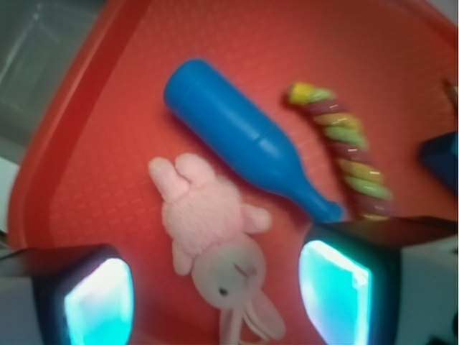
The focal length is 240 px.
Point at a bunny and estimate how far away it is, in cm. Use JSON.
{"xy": [208, 221], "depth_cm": 10.4}
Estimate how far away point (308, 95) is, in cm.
13.1
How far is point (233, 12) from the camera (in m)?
0.153
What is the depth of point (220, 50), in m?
0.149
